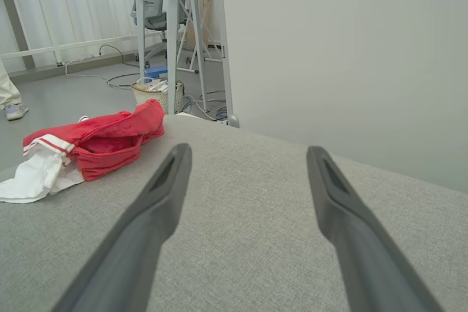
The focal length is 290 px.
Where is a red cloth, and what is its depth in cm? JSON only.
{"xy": [99, 141], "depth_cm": 39.0}
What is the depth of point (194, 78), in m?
2.390
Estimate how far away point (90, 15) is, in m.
3.024
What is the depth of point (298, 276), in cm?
23.6
